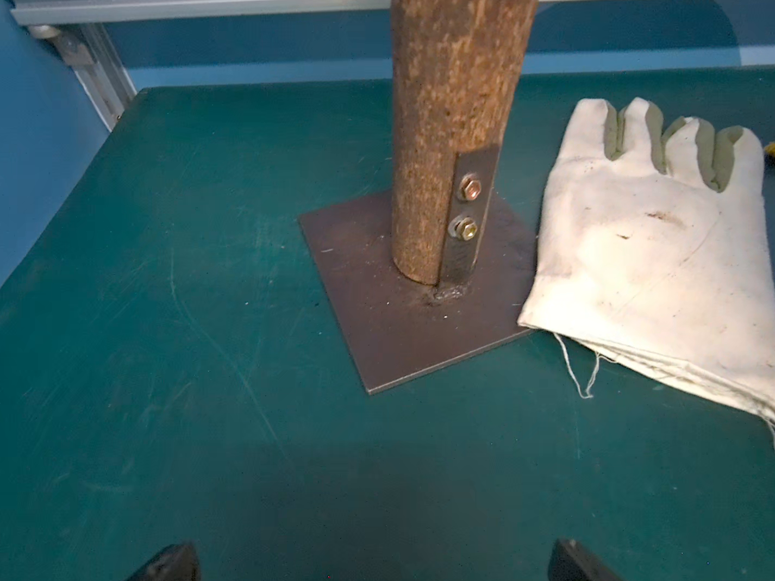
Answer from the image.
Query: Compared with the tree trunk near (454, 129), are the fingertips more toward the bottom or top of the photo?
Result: Bottom.
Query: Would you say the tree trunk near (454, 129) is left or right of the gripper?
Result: Right.
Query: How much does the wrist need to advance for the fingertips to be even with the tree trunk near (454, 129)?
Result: 10.1 cm.
